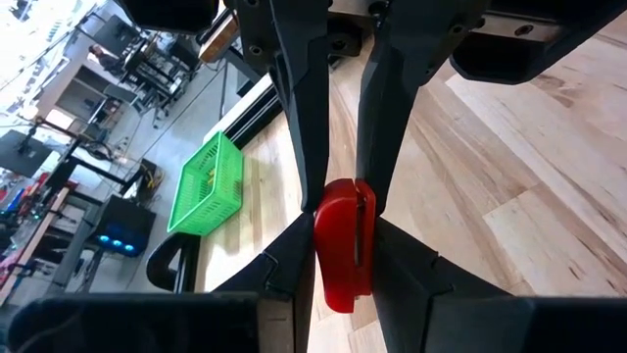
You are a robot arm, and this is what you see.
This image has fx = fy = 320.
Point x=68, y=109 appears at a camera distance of 357.4 cm.
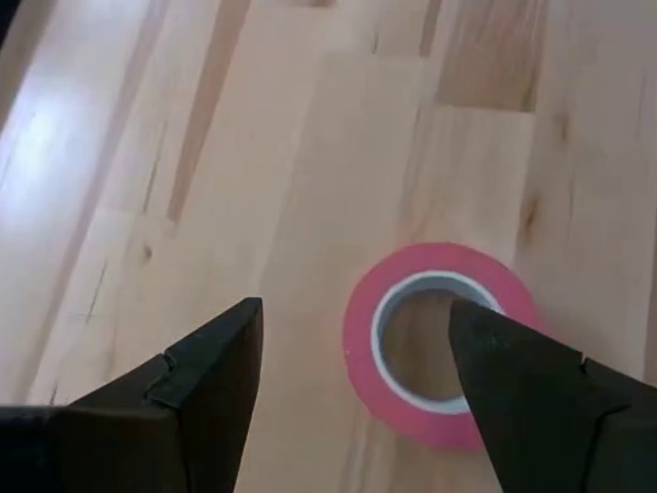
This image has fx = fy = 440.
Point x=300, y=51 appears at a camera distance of 20.0 cm.
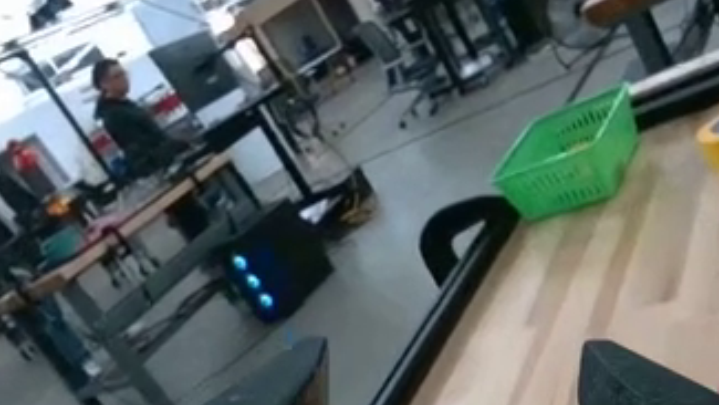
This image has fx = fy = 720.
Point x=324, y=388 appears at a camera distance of 8.6 cm.
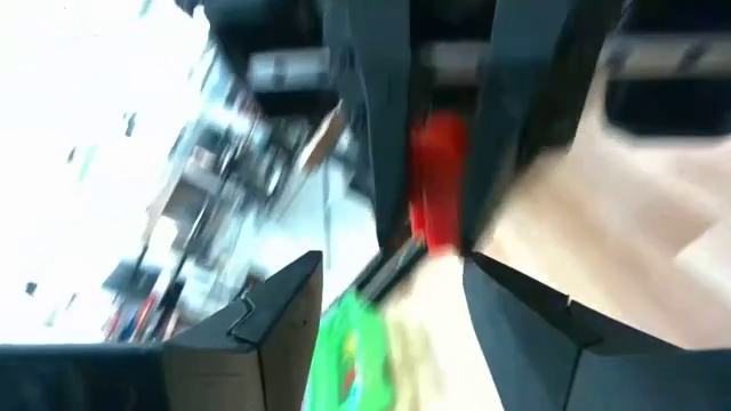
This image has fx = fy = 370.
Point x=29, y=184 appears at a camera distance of 342.6 cm.
